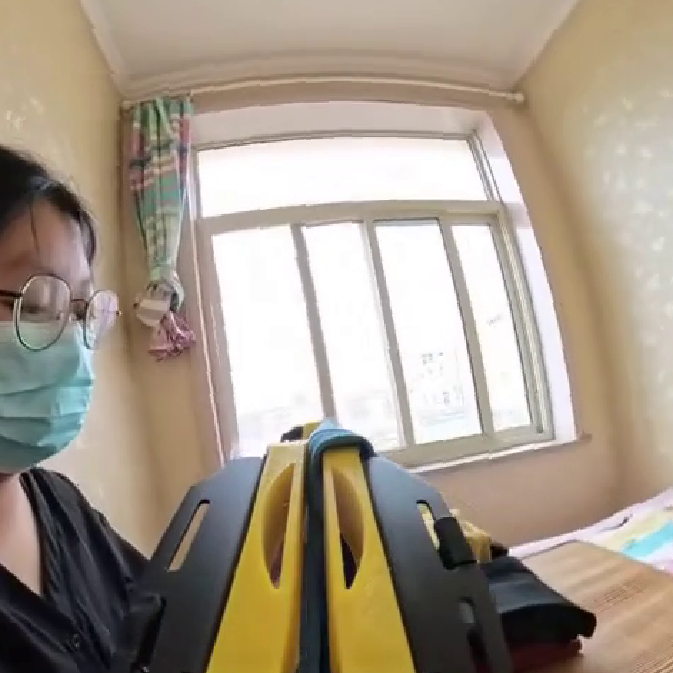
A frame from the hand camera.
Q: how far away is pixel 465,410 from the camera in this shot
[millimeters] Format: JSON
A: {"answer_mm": 2125}
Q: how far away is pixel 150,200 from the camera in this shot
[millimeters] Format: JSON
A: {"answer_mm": 1776}
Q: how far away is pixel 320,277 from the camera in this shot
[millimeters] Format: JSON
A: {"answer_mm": 2194}
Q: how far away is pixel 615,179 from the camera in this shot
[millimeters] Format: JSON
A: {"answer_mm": 1866}
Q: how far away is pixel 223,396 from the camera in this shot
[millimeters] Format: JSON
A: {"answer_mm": 1909}
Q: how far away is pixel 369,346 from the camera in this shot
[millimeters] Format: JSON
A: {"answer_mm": 2136}
